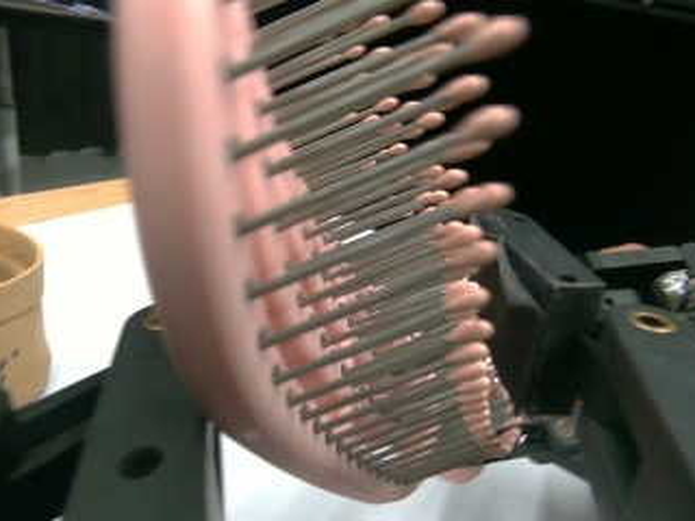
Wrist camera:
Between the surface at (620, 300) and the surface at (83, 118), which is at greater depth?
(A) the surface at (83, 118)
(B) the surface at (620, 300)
(A)
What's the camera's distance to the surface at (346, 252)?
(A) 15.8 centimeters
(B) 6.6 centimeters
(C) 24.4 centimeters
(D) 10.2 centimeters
(B)
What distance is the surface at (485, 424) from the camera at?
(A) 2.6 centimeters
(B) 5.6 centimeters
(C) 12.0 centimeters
(C)
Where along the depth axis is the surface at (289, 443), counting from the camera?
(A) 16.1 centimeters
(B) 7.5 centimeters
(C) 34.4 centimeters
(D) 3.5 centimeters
(B)
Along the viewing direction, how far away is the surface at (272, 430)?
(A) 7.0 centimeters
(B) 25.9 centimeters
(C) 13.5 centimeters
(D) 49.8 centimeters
(A)
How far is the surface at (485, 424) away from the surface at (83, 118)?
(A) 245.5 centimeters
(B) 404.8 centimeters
(A)
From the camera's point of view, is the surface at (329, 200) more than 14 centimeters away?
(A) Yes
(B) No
(B)
